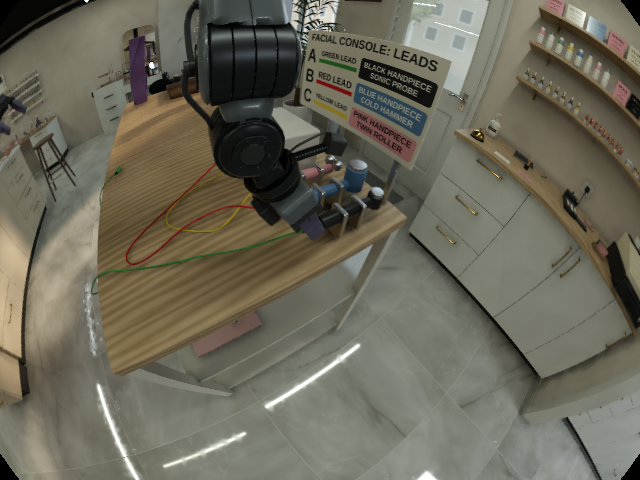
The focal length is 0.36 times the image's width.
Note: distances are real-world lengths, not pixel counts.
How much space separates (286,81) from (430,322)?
146.4 cm

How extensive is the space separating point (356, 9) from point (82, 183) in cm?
361.2

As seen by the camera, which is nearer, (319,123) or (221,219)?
(221,219)

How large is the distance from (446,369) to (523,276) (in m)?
0.703

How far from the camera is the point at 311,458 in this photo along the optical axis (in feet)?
2.401

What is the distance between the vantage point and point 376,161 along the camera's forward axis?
7.612 ft

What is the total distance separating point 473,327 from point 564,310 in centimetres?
64.9

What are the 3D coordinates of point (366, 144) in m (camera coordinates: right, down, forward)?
(0.502, -1.031, 2.324)

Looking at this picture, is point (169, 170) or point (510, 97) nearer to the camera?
point (169, 170)

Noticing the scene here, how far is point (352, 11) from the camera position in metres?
1.516

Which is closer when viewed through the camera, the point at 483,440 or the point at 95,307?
the point at 483,440

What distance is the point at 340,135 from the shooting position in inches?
10.70

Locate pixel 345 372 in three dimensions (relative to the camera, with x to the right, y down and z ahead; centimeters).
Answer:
(12.9, 67.1, 103.9)

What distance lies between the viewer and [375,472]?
2.262 ft

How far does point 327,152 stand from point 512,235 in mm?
1249

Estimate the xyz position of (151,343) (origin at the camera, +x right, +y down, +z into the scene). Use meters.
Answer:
(-0.272, 0.167, 0.279)

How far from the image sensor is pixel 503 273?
107.0 centimetres

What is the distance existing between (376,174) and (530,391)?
238.1 centimetres

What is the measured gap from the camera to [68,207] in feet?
4.670

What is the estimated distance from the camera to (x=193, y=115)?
837 mm

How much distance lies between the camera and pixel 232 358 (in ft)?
2.013

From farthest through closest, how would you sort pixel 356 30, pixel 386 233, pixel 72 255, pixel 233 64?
1. pixel 356 30
2. pixel 72 255
3. pixel 386 233
4. pixel 233 64

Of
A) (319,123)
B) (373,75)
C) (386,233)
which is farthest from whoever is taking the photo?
(319,123)
